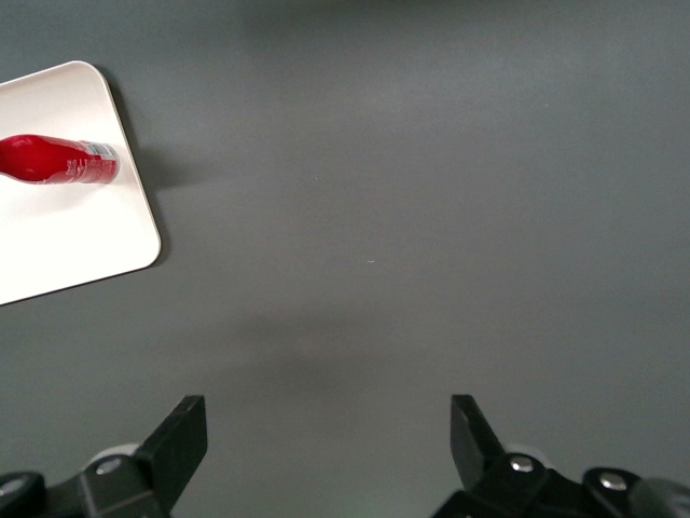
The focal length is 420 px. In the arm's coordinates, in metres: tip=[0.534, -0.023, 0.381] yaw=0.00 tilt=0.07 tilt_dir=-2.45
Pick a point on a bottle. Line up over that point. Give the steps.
Bottle: at (35, 159)
Spot straight below the gripper: (361, 247)
Error right in the image: about -0.323 m
Error up in the image: about 0.112 m
Image right, in the arm's axes = (cos(yaw), sin(yaw)) = (cos(0.00), sin(0.00)) = (1.000, 0.000)
Image up, in the arm's axes = (-sin(yaw), cos(yaw)) = (0.000, 1.000)
Move = error right * image right + error up * image up = -0.323 * (1.000, 0.000) + 0.112 * (0.000, 1.000) = (-0.323, 0.112) m
Target = tip + move = (0.534, -0.023) + (-0.323, 0.112) = (0.211, 0.089) m
Length of the move = sqrt((-0.323)^2 + 0.112^2) = 0.342 m
Lined up already (within 0.02 m)? 0.342 >= 0.02, so no
